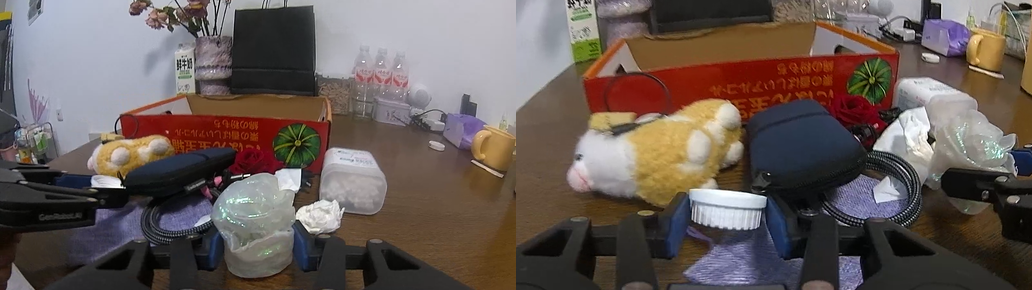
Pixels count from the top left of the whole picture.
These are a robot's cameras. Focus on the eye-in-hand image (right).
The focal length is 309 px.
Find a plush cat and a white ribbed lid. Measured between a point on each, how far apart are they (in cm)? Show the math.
Plush cat: pixel (658, 157), depth: about 18.0 cm
White ribbed lid: pixel (727, 209), depth: about 14.4 cm
Offset in the image plane: about 4.7 cm
Depth offset = 18.0 - 14.4 = 3.6 cm
Total distance = sqrt(offset in the image plane^2 + depth offset^2) = sqrt(4.7^2 + 3.6^2) = 5.9 cm
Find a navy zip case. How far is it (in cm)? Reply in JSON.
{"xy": [803, 145], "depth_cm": 19.0}
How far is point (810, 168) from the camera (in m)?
0.169
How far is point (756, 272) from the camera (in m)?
0.146
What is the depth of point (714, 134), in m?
0.214
